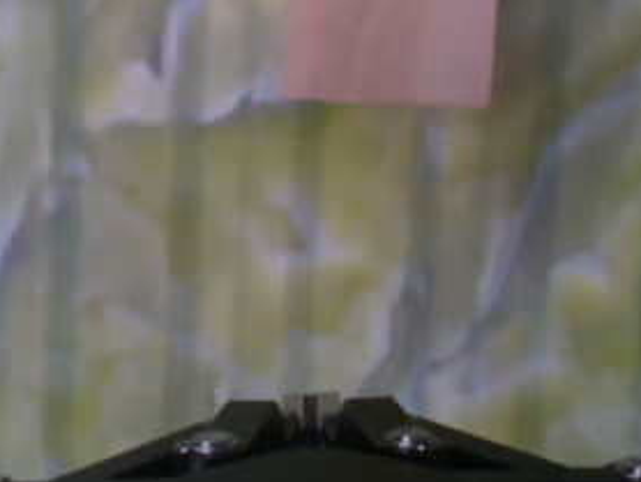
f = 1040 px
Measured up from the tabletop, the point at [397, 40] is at 10 cm.
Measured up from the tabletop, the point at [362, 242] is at 0 cm.
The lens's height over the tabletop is 34 cm.
